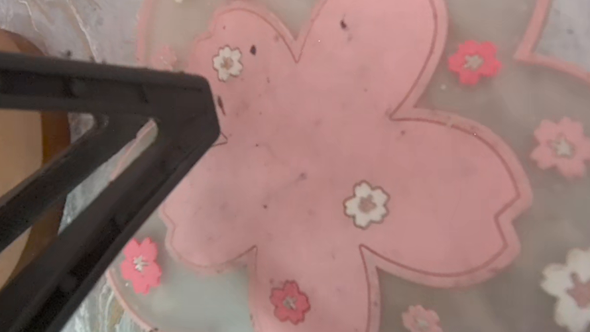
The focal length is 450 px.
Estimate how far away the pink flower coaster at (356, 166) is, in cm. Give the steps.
Physical size ≈ 13.8 cm
Opposite edges: (131, 313), (570, 65)
Size in the image = √((570 - 131)² + (313 - 65)²) = 504 px
Depth = focal length × physical size / size in the image = 450 × 13.8 / 504 = 12.3 cm
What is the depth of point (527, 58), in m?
0.097
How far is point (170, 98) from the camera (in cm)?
9.9
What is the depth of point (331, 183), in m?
0.117
